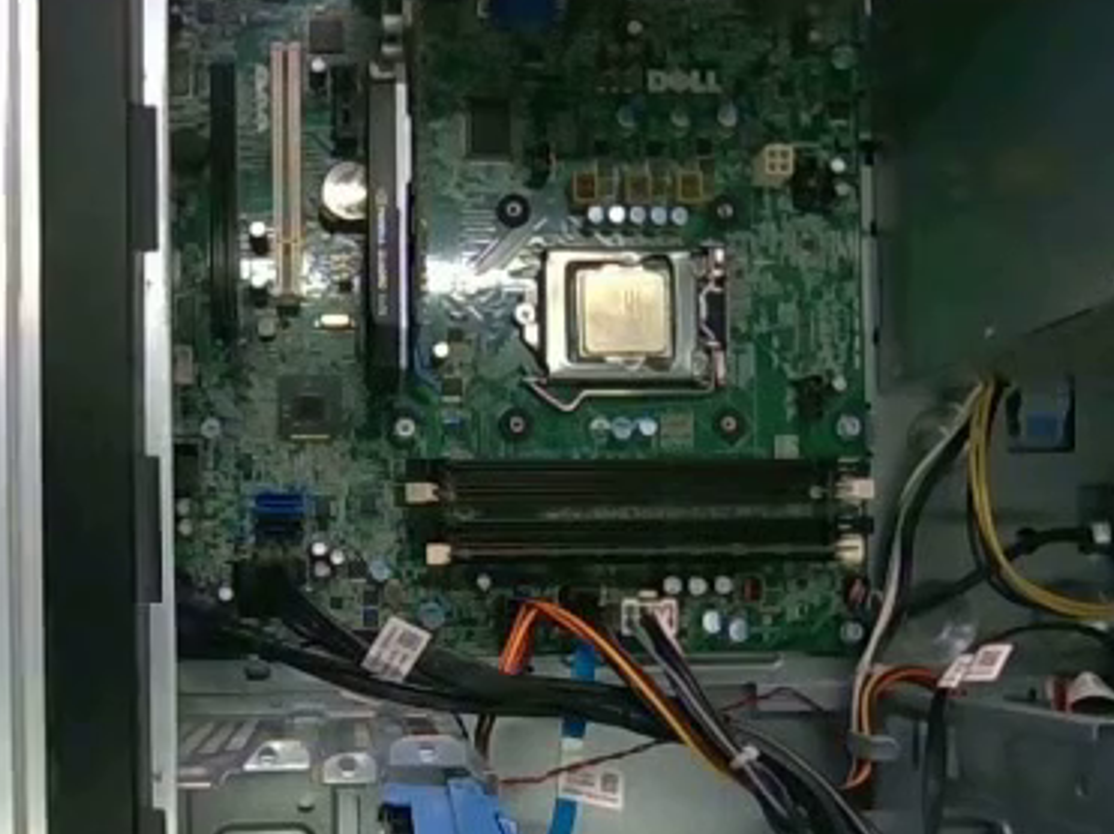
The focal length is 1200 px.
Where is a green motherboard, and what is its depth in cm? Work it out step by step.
Position in the image: (632, 235)
Edges: (520, 19), (520, 592)
Size in the image = 592 - 19 = 573 px
True size ≈ 20.2 cm
Depth = focal length * true size / size in the image = 1200 * 20.2 / 573 = 42.3 cm
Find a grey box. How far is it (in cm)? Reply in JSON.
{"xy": [1067, 232], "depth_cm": 31.6}
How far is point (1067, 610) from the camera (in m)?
0.385
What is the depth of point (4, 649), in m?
0.423
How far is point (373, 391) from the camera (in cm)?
41.2
